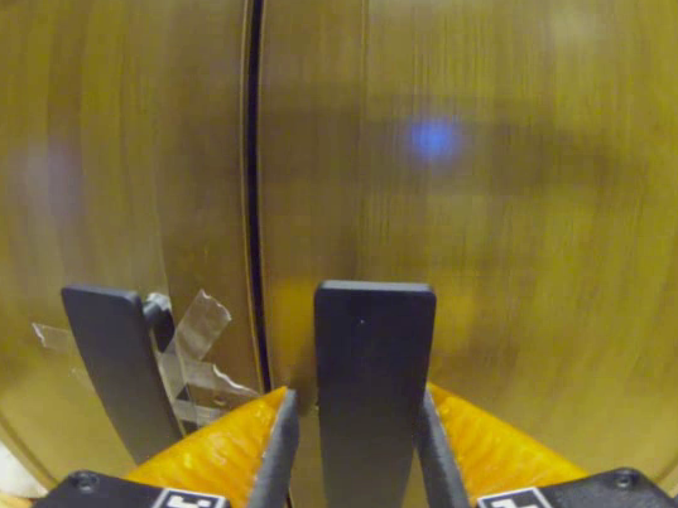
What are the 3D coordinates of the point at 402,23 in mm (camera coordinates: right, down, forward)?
(18, -78, 101)

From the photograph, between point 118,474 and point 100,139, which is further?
point 118,474

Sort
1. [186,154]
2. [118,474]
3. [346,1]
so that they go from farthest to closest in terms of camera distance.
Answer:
[118,474], [186,154], [346,1]

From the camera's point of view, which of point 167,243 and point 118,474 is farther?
point 118,474

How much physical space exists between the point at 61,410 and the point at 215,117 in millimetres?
215

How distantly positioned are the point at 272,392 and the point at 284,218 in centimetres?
7.6

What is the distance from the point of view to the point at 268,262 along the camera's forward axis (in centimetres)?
13.4

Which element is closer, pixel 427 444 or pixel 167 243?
pixel 427 444

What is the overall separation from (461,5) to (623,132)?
71mm

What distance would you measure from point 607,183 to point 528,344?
0.073 meters

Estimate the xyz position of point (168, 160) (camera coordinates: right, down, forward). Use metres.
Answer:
(-0.058, -0.035, 0.124)

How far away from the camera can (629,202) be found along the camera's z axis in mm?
113

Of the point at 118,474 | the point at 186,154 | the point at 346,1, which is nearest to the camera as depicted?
the point at 346,1

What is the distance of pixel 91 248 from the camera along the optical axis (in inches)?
5.51

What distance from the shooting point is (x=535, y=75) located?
0.102 metres

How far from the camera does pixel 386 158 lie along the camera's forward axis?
117 millimetres

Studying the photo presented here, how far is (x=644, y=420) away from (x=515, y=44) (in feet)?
0.686

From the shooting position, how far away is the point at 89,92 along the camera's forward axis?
117 mm

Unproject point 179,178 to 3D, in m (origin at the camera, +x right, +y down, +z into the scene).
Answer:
(-0.054, -0.028, 0.126)

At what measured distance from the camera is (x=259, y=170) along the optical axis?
0.123 metres

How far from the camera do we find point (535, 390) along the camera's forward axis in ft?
0.472

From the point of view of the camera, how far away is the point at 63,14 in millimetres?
105

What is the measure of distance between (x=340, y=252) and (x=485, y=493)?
0.300 feet
